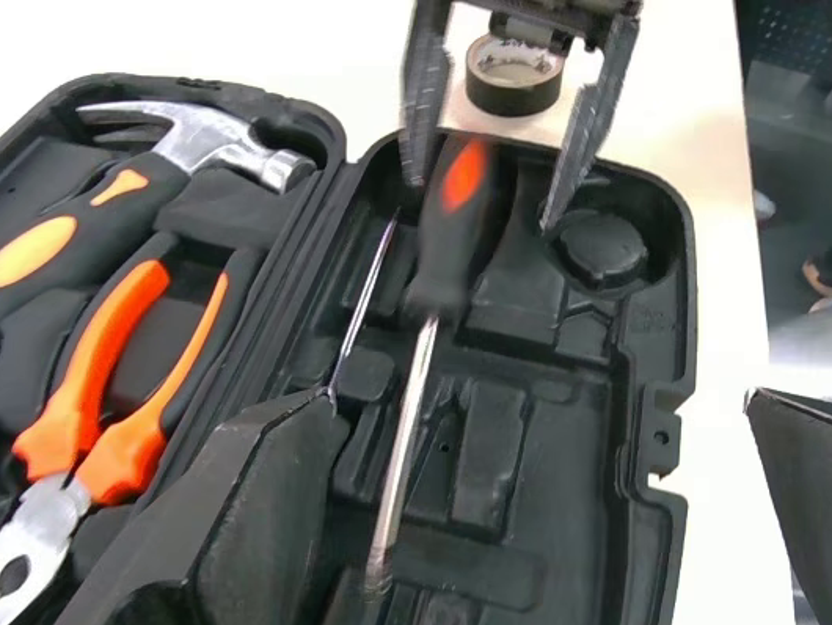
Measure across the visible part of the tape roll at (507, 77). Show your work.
Actual size ≈ 4.8 cm
Endpoints: (467, 69), (559, 89)
Size in pixels = √((559 - 467)² + (89 - 69)²) = 94 px
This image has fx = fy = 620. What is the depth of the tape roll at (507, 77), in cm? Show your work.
Distance from the camera = focal length · actual size / size in pixels = 620 · 4.8 / 94 = 31.7 cm
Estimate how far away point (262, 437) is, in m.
0.076
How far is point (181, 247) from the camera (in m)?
0.237
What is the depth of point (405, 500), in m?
0.197
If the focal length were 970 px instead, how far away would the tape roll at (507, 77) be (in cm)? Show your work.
Distance from the camera = focal length · actual size / size in pixels = 970 · 4.8 / 94 = 49.5 cm
